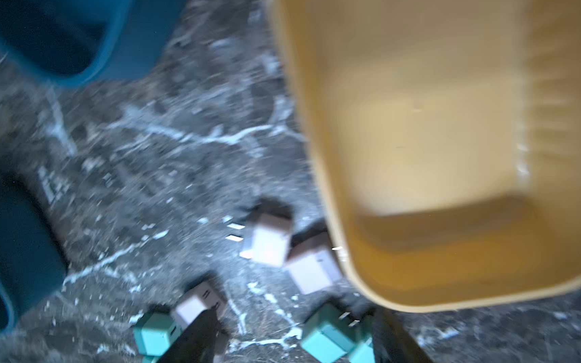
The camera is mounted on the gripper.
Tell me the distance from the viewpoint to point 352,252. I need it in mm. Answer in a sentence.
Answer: The camera is 166 millimeters from point 352,252.
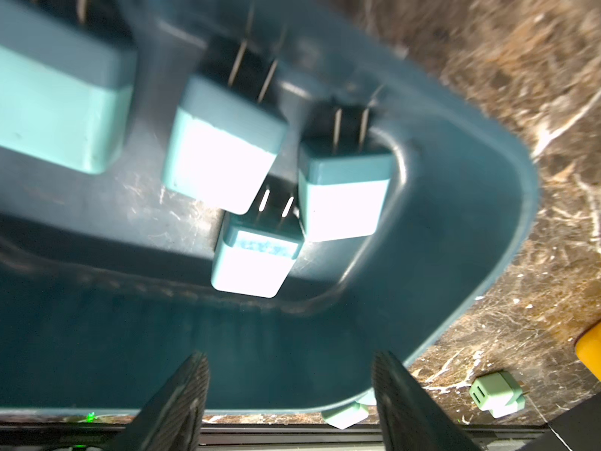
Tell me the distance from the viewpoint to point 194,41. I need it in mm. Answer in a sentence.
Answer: The camera is 98 millimeters from point 194,41.
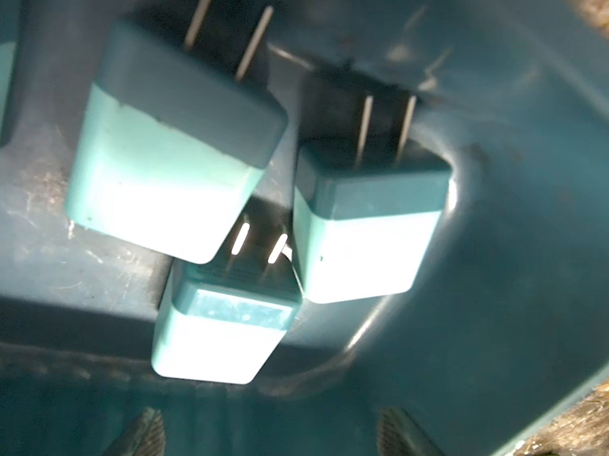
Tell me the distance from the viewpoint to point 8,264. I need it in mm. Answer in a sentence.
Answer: The camera is 99 millimeters from point 8,264.
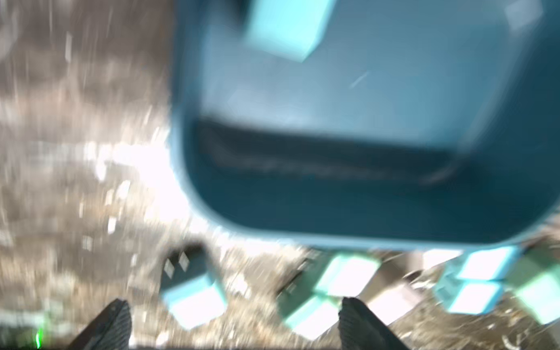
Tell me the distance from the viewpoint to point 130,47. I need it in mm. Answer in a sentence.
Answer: The camera is 142 millimeters from point 130,47.
